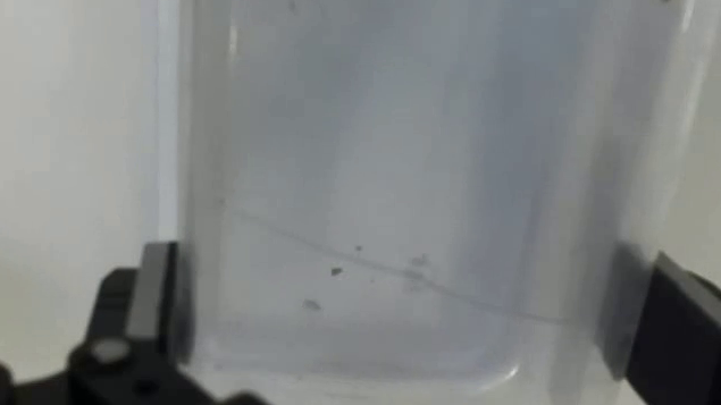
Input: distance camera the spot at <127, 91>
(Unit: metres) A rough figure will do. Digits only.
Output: 0.22
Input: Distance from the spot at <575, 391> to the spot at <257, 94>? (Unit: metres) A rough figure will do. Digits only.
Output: 0.13
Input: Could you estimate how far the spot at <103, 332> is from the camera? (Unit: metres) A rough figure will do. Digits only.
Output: 0.12
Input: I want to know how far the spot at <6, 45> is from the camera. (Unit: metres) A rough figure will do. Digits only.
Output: 0.21
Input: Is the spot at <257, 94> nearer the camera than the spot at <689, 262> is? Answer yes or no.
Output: Yes
